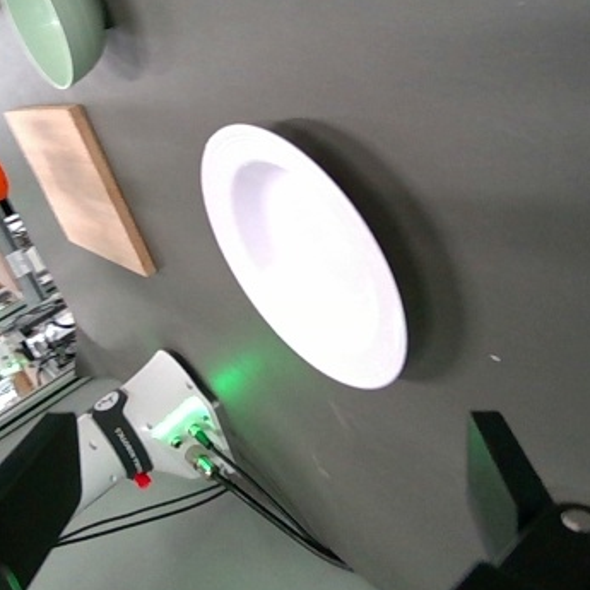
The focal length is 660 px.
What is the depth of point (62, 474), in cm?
14.1
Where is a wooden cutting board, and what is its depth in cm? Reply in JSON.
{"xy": [57, 139], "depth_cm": 88.9}
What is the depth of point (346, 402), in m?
0.619
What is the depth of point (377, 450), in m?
0.618
